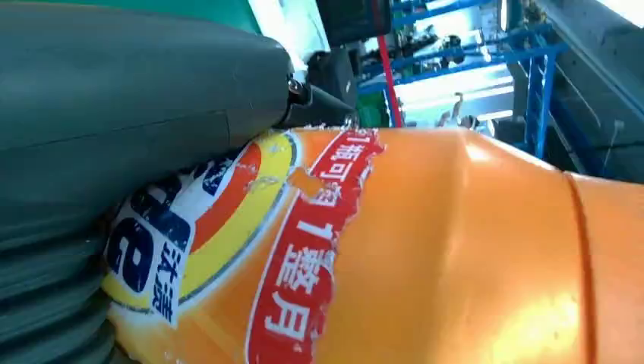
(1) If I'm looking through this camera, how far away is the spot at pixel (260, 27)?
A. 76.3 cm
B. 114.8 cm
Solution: A
